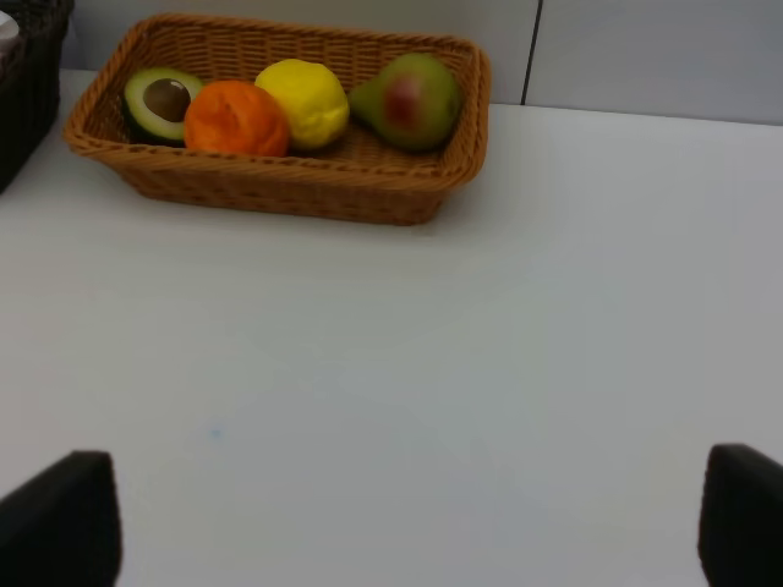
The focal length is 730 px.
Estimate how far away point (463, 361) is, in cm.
44.6
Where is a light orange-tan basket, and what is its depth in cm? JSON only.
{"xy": [294, 195], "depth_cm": 50.9}
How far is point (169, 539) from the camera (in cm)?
36.3
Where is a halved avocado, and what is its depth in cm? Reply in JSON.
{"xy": [162, 103], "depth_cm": 53.9}
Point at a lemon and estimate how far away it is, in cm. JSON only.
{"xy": [302, 103], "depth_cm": 54.7}
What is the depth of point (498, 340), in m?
0.459
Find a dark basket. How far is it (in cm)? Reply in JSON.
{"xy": [26, 84], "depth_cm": 53.6}
